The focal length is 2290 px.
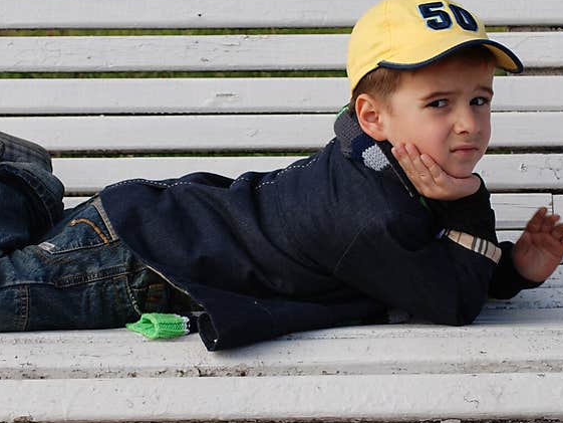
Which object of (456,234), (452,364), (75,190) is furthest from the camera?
(75,190)

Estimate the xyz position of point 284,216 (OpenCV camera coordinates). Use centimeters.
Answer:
(1, 1, 464)

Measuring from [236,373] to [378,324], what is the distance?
0.91 meters

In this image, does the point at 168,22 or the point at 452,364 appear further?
the point at 168,22

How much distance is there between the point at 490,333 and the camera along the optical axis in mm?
3962

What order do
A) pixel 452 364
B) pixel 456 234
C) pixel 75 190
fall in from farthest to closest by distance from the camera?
1. pixel 75 190
2. pixel 456 234
3. pixel 452 364

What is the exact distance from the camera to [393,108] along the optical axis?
4.48 meters

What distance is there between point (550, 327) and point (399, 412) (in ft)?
1.59

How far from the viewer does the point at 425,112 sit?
14.4 ft

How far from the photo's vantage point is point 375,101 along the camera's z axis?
456 centimetres

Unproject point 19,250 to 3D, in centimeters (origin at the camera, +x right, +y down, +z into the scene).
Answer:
(-55, 8, 481)

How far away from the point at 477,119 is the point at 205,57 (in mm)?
1571

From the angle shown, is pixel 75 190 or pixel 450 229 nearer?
pixel 450 229

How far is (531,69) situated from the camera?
5.89m

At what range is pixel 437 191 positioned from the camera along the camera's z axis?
4.38 metres

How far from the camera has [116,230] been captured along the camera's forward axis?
475 cm

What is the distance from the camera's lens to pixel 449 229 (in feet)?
14.9

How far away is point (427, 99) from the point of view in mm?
4378

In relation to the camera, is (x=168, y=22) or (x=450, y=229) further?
(x=168, y=22)

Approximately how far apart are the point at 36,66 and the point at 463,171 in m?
1.69

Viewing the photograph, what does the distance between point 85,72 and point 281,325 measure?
203 centimetres

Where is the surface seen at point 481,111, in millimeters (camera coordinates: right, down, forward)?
(385, -194, 4428)

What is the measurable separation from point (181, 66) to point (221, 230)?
45.7 inches
